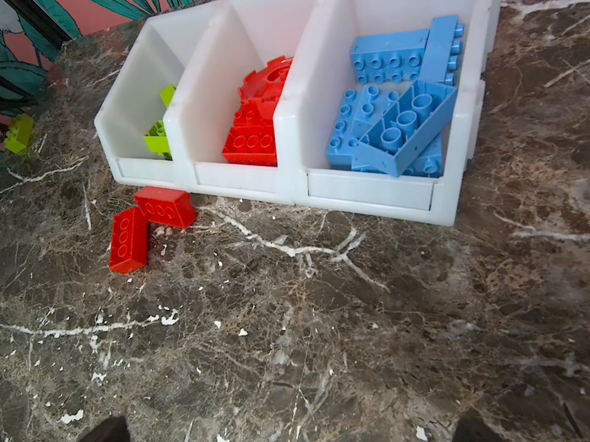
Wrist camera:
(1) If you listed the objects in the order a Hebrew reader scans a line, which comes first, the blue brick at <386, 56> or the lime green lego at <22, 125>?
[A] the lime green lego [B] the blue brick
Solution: B
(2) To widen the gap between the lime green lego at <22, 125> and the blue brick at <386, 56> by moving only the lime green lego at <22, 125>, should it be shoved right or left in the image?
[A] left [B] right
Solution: A
